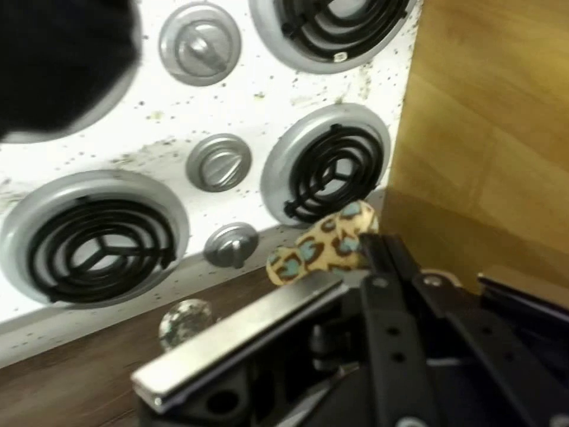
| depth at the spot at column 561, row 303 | 4 inches |
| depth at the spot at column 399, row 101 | 14 inches |
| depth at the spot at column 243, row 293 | 16 inches |
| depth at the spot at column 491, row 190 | 12 inches |
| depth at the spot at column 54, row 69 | 9 inches |
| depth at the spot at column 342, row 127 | 13 inches |
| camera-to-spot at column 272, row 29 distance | 11 inches |
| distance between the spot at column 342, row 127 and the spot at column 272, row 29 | 4 inches |
